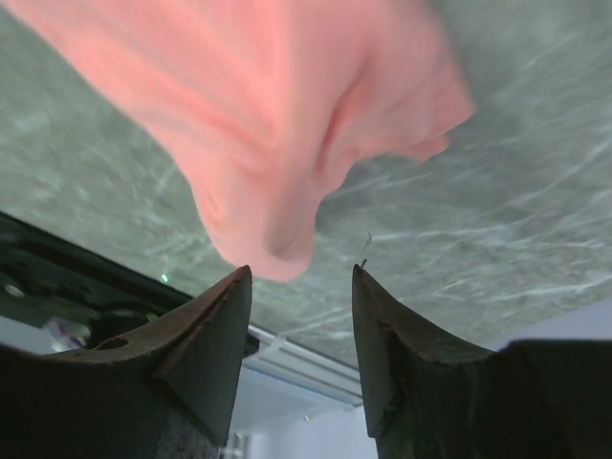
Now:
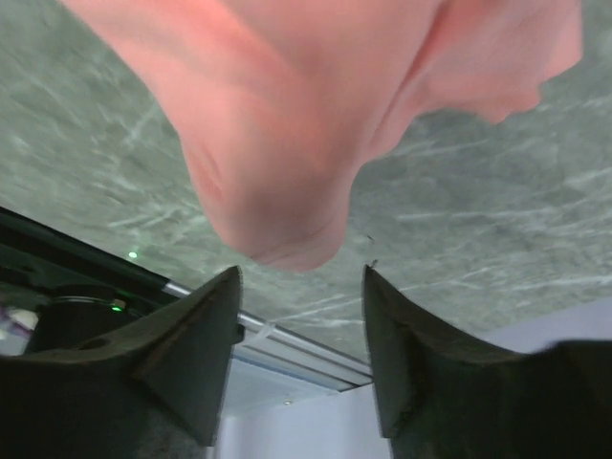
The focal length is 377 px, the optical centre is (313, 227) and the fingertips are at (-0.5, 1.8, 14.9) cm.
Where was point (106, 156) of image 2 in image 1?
[142, 199]
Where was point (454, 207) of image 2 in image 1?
[418, 227]
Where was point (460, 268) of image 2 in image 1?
[439, 281]
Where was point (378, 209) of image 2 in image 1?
[354, 232]
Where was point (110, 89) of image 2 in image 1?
[145, 153]
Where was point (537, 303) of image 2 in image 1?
[522, 313]
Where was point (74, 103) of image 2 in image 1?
[120, 164]
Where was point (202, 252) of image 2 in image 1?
[217, 272]
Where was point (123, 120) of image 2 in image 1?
[154, 173]
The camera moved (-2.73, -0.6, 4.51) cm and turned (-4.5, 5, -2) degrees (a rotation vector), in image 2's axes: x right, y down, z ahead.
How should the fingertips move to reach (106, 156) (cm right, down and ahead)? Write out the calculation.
Same point in image 1: (142, 199)
Lens distortion: small
With the camera's turn undone = (142, 199) rotated by (4.5, -5, 2) degrees = (100, 160)
Disparity in x = 100 - 106 = -6 px, too small to triangulate
Depth ≈ 15.8 cm
Right of the camera = (x - centre x) · depth / focal length = (106 - 313) · 15.8 / 377 = -8.7 cm
Down from the camera = (y - centre y) · depth / focal length = (156 - 227) · 15.8 / 377 = -3.0 cm
From the fingertips = (right, down, depth) - fingertips = (-8.7, -3.0, 15.8) - (-0.5, 1.8, 14.9) = (-8.2, -4.8, 0.9) cm
Is that point where the fingertips would close? no
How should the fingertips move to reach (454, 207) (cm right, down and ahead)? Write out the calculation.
Same point in image 1: (418, 227)
Lens distortion: small
With the camera's turn undone = (418, 227) rotated by (4.5, -5, 2) degrees = (384, 201)
Disparity in x = 384 - 454 = -70 px
Pixels from centre = 384 - 313 = 71 px
Depth = (focal length · move right - pixels from centre · move ahead) / disparity = (377 · (-2.73) - 71 · 4.51) / (-70) = (-1029.21 - 320.21) / (-70) = -1349.42 / (-70) = 19.3 cm
Right of the camera = (x - centre x) · depth / focal length = (454 - 313) · 19.3 / 377 = 7.2 cm
Down from the camera = (y - centre y) · depth / focal length = (207 - 227) · 19.3 / 377 = -1.0 cm
From the fingertips = (right, down, depth) - fingertips = (7.2, -1.0, 19.3) - (-0.5, 1.8, 14.9) = (7.7, -2.8, 4.4) cm
Is that point where the fingertips would close? no
